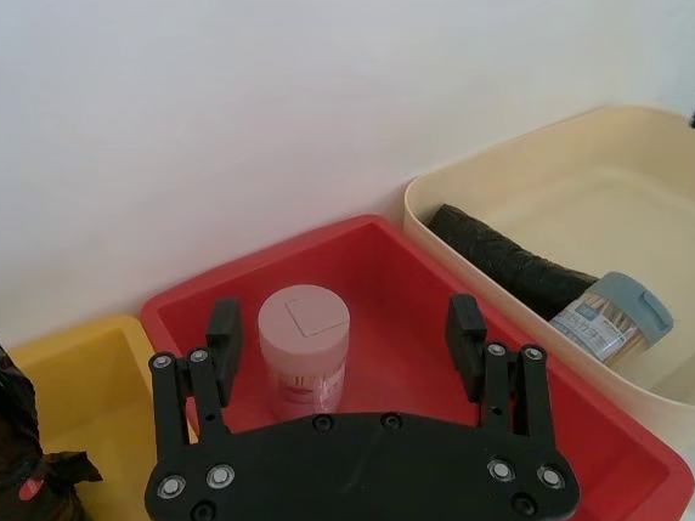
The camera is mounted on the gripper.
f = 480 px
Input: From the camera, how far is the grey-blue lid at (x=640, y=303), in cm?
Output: 29.1 centimetres
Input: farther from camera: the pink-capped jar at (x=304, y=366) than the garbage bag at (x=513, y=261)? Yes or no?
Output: no
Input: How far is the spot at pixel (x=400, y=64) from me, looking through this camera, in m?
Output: 0.325 metres
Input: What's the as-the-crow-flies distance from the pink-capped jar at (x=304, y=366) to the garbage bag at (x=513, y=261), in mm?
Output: 188 millimetres
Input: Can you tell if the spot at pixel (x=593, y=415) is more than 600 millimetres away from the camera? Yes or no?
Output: no
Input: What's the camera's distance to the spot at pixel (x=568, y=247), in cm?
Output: 49.6 centimetres
